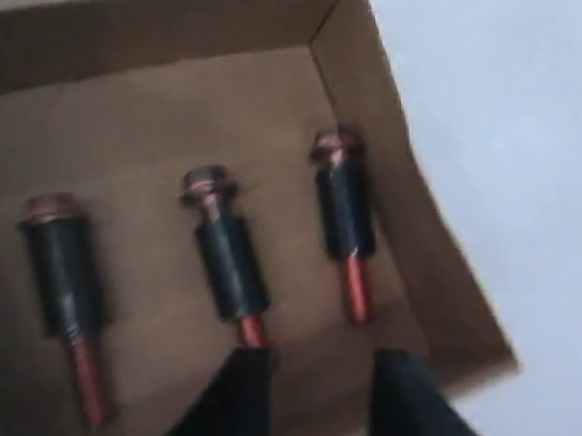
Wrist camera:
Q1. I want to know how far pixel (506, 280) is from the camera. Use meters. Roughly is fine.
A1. 0.25 meters.

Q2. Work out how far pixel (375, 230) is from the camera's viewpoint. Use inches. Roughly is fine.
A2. 10 inches.

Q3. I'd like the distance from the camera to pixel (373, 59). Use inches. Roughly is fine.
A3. 8 inches.

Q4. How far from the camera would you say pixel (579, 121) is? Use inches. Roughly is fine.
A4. 11 inches.

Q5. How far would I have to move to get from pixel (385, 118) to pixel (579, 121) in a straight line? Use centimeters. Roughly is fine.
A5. 11 centimeters.

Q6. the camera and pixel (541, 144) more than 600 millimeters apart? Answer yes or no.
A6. No.

